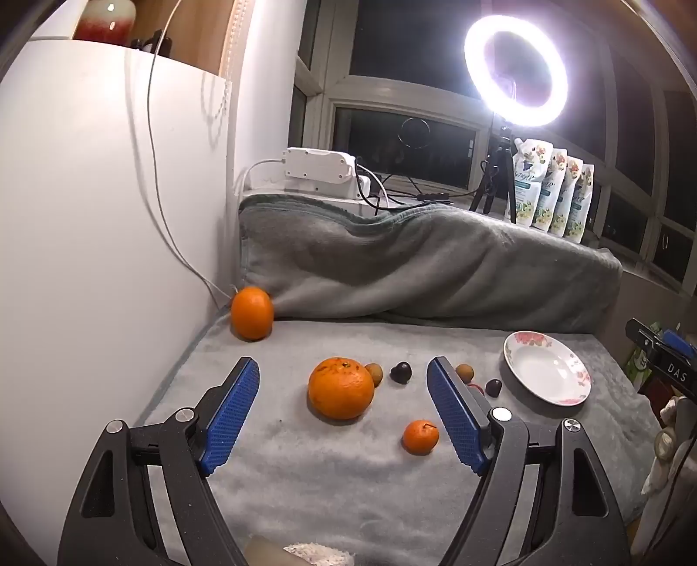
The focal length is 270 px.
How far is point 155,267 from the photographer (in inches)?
10.16

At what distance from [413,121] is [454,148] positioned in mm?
216

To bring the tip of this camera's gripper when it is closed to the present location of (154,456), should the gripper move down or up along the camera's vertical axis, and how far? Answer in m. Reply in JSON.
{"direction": "down", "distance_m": 0.017}

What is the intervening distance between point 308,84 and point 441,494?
3.609 ft

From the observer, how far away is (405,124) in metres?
0.98

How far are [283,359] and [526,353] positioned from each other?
394mm

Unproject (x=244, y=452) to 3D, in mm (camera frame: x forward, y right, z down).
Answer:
(213, -96, 159)

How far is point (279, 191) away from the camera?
1.543ft

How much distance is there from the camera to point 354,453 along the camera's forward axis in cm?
22.9

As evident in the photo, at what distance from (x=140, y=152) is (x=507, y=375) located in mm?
555

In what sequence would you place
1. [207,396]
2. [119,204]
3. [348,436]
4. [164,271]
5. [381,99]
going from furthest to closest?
[381,99] → [164,271] → [348,436] → [119,204] → [207,396]

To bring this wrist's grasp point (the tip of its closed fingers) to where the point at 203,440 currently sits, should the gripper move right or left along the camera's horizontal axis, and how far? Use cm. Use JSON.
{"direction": "left", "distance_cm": 4.2}

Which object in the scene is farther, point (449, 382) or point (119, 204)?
point (119, 204)

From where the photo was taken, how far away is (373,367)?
322mm

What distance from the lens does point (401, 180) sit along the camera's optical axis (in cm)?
109.6

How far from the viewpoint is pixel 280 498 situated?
17.6 cm

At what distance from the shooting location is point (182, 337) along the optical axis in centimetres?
32.8

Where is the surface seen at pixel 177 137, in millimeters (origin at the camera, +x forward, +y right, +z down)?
(240, -200, -183)

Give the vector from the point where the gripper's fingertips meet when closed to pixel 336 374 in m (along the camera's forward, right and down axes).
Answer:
(0.137, -0.006, 0.054)

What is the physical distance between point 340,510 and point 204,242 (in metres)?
0.39

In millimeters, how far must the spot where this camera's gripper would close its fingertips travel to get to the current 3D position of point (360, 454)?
164

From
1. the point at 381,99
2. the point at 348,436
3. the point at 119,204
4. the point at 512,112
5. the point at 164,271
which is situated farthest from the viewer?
the point at 381,99

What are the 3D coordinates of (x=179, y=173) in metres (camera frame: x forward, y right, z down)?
(0.267, -0.205, -0.145)

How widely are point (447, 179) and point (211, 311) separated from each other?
3.607 ft

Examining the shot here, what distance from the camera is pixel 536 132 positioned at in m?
0.47

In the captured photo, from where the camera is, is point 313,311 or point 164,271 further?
point 313,311
